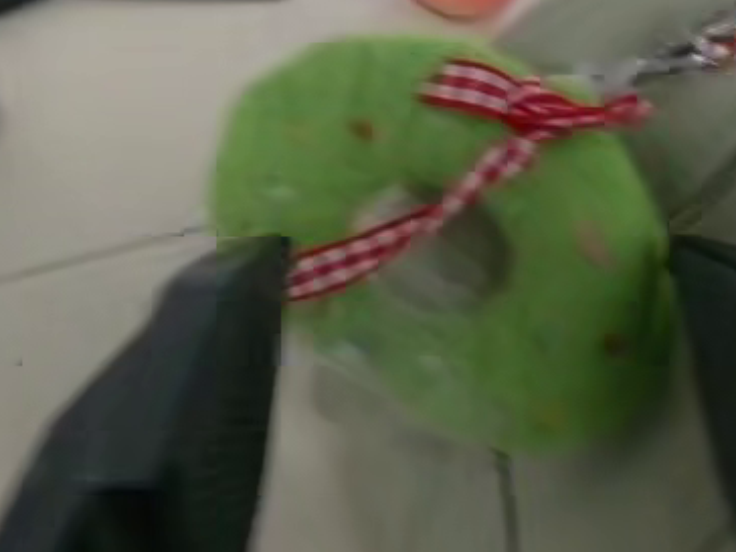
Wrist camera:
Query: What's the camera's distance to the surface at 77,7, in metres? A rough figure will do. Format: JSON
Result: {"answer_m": 0.35}
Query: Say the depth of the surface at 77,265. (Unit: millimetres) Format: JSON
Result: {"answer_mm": 259}
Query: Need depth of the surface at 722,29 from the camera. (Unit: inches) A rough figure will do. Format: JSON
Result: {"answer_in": 5}
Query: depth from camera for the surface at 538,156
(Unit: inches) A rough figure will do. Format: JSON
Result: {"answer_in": 4}
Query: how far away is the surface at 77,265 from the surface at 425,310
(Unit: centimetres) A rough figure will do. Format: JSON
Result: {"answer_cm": 17}
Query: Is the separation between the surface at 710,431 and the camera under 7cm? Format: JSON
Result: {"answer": false}
